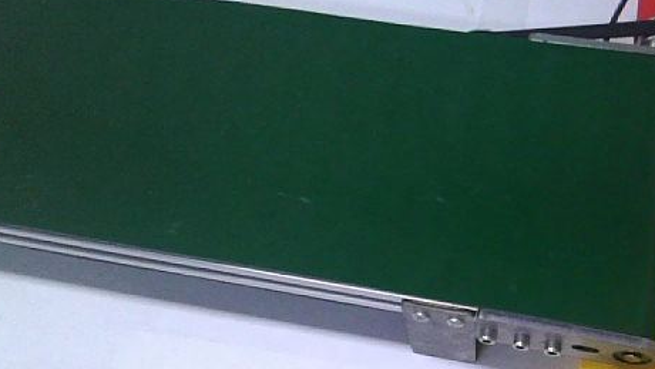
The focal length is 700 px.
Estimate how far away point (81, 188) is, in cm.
33.4
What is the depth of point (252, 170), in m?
0.33
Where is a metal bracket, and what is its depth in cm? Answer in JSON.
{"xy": [442, 328], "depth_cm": 32.4}
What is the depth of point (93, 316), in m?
0.39
